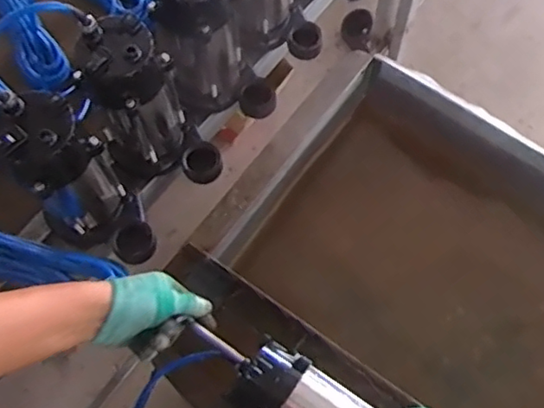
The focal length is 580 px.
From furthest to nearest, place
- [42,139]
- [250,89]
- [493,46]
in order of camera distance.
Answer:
1. [493,46]
2. [250,89]
3. [42,139]

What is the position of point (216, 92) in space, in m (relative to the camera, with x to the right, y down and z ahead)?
(-0.078, -0.158, 0.829)

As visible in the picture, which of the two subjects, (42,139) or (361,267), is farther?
(361,267)

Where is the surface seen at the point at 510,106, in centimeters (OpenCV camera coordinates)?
(74.7, -30.5, 177.6)

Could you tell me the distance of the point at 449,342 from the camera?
0.940 m

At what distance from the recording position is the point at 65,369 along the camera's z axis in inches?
60.34

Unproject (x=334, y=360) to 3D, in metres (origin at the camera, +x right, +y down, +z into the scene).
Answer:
(0.080, 0.199, 0.736)

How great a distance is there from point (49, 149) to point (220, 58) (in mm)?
320

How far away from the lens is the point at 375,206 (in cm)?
103.0

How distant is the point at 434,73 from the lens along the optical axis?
189.0 cm

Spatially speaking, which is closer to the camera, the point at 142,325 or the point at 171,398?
the point at 142,325

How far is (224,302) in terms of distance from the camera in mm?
767

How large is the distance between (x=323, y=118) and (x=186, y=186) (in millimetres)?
854

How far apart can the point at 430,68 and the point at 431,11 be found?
0.647ft

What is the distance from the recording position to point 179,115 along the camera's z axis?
31.96 inches

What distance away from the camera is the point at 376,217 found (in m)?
1.024

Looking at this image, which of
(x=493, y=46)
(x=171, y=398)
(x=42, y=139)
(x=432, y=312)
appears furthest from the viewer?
(x=493, y=46)

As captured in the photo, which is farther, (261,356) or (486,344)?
(486,344)

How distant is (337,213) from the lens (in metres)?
1.025

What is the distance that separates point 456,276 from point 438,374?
0.541 ft

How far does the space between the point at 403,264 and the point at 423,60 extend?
113.4cm

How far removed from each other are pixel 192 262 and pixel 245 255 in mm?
205

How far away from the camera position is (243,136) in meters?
1.741
